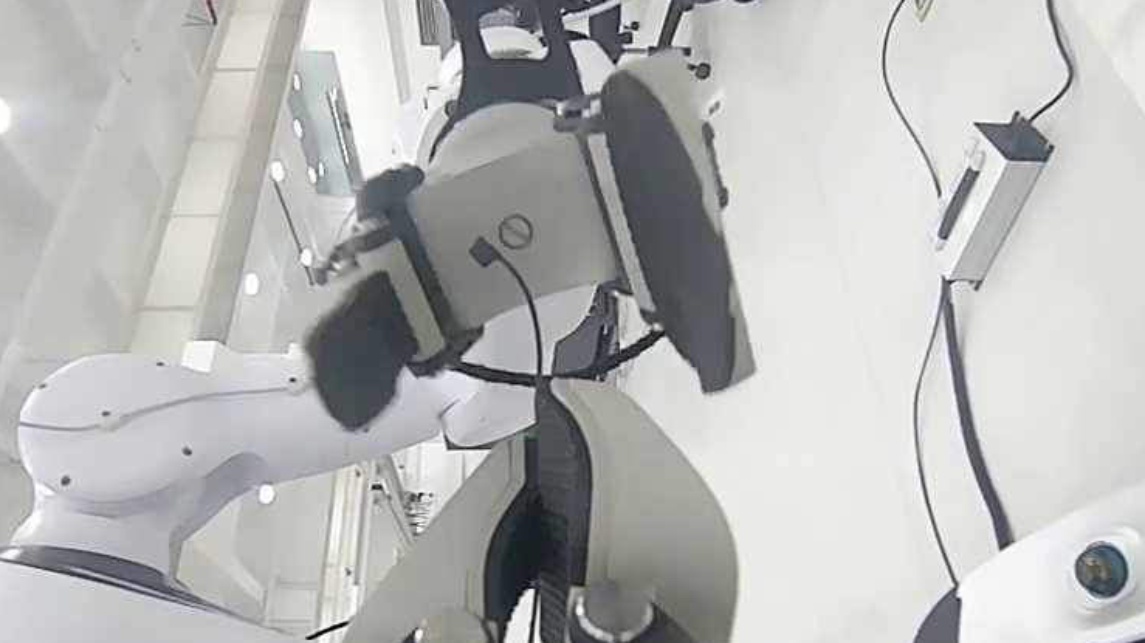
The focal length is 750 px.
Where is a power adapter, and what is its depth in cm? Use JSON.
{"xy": [1004, 161], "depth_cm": 115.3}
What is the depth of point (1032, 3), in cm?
115.8
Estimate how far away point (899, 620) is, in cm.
147.1
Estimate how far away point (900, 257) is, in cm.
157.2
